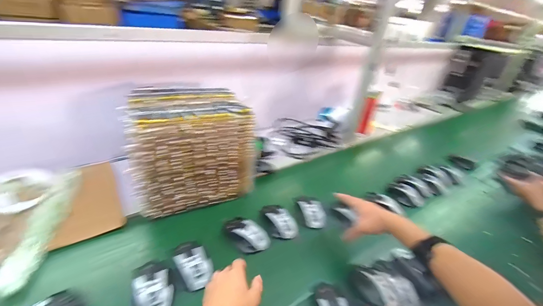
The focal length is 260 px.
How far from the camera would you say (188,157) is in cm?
63.1

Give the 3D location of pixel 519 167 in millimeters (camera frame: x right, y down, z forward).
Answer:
(1110, 63, 1159)

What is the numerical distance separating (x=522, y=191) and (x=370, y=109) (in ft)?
2.112

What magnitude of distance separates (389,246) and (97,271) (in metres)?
0.679

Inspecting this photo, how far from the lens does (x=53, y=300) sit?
0.448m

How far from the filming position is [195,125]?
23.76 inches

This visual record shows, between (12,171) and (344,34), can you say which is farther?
(344,34)

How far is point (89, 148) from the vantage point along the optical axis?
3.381ft

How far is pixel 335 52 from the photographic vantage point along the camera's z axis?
121.7 centimetres

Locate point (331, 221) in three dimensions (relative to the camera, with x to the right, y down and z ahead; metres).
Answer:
(0.163, 0.186, 0.701)

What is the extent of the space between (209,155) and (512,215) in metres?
0.976

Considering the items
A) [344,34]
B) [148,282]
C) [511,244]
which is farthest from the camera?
[344,34]

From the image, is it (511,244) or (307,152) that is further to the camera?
(307,152)

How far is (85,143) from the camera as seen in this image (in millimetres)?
1018

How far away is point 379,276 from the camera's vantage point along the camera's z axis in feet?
1.762

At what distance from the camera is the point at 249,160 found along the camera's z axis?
74.6 cm

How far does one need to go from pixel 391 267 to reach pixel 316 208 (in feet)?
0.762

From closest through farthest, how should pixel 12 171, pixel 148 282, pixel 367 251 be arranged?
pixel 148 282
pixel 367 251
pixel 12 171

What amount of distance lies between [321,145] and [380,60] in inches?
16.84

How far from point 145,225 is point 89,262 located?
0.463 feet

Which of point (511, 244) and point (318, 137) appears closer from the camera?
point (511, 244)

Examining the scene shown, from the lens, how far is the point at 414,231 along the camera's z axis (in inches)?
19.16

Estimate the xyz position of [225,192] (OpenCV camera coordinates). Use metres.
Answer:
(-0.133, 0.112, 0.738)
